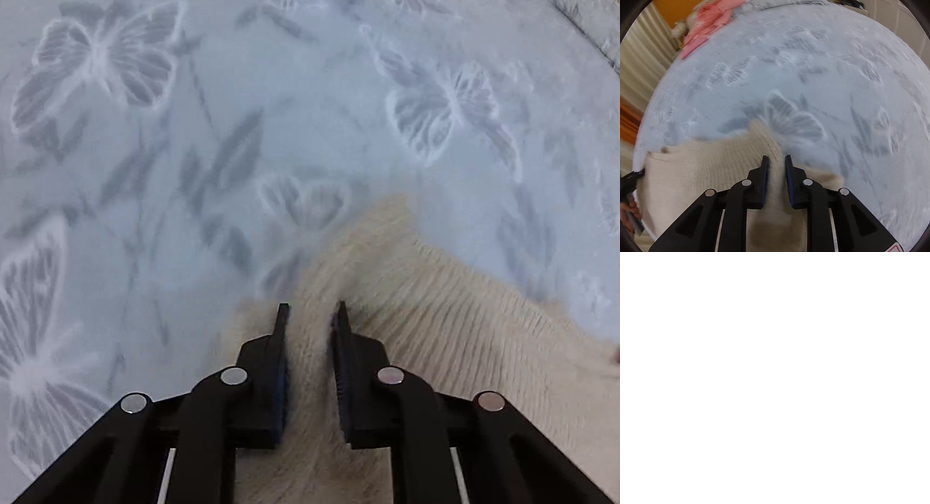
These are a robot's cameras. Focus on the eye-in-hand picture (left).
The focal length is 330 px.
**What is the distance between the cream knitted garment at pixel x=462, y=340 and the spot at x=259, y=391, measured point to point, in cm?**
around 11.7 cm

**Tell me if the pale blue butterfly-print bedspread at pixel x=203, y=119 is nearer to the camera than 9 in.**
yep

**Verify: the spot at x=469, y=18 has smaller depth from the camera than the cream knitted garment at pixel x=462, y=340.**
nope

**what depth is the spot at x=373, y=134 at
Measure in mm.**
around 186 mm

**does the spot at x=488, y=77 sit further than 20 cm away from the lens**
yep

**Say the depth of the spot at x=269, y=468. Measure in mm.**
around 102 mm

